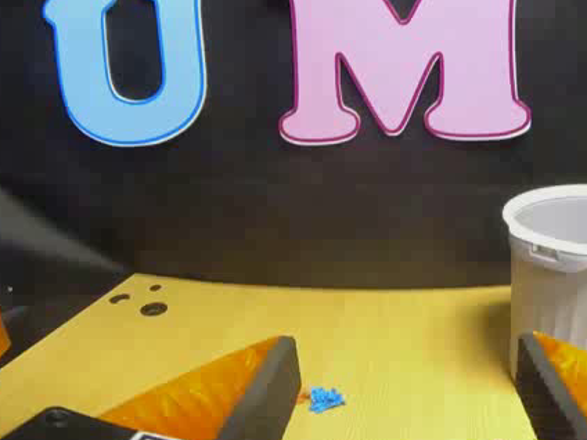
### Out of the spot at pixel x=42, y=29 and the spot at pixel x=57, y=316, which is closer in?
spot at pixel x=42, y=29

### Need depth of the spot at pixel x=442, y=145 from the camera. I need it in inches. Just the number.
24.8

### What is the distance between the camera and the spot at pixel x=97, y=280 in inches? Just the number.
35.1

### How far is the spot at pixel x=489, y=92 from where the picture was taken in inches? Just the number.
22.6

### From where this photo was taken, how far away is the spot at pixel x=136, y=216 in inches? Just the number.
32.4

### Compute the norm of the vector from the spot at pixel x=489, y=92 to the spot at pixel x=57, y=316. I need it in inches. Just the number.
39.1

